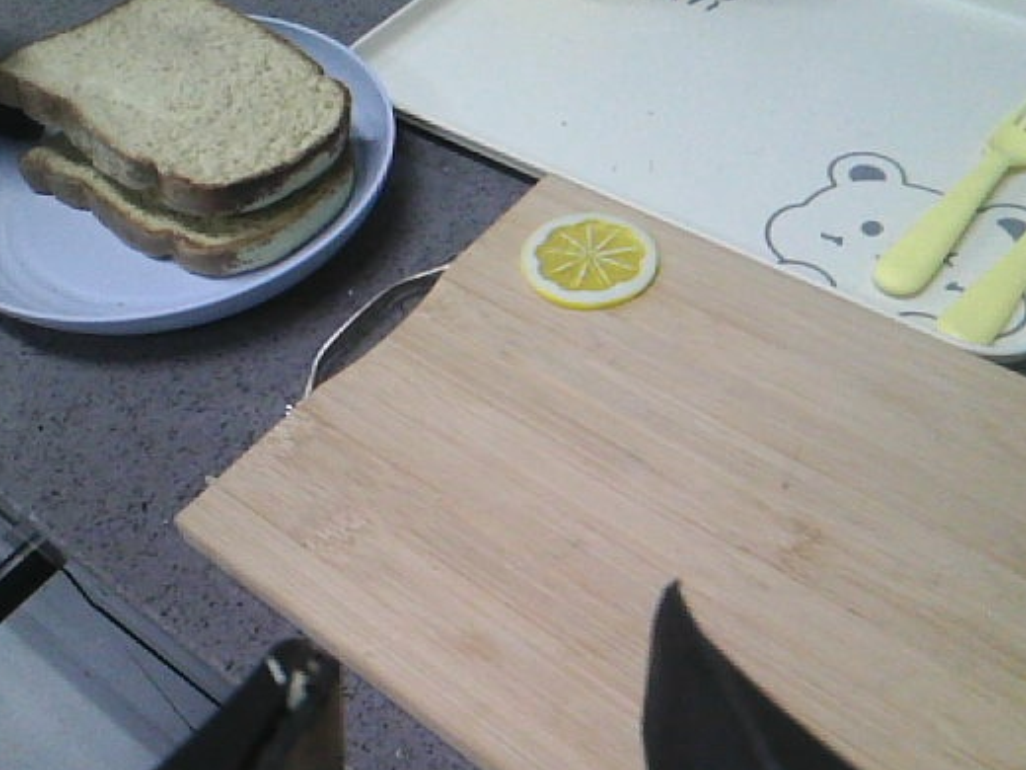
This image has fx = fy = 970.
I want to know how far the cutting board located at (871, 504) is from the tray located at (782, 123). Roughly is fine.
24 cm
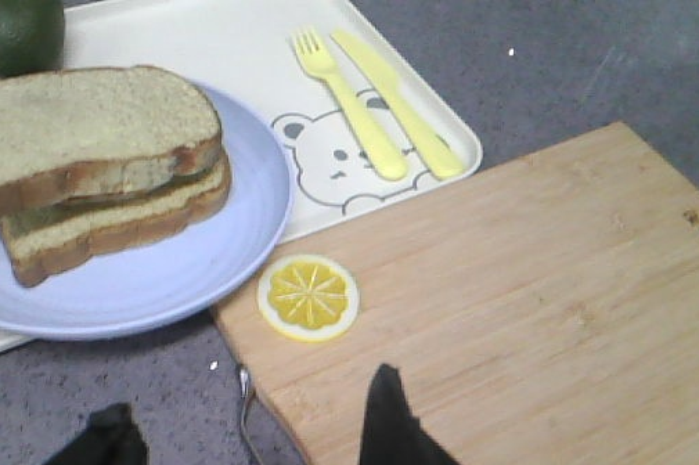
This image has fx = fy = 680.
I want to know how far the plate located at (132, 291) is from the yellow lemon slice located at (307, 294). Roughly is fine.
10 cm
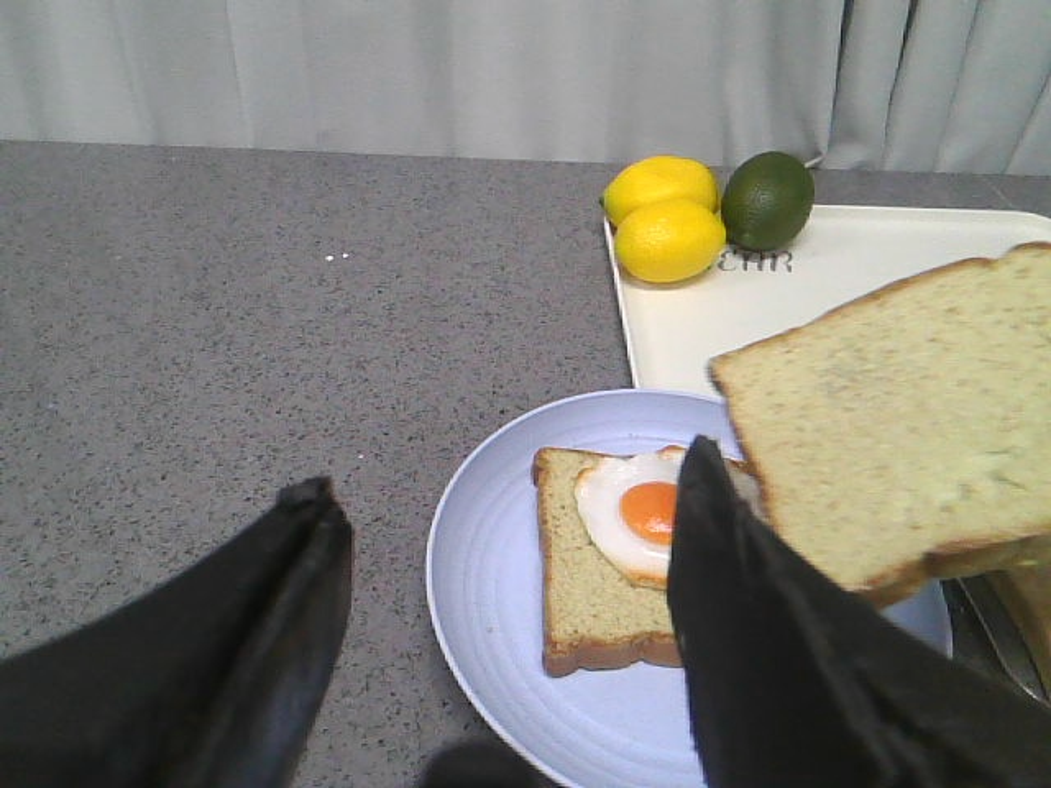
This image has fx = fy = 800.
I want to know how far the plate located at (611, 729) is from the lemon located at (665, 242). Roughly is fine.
33 cm
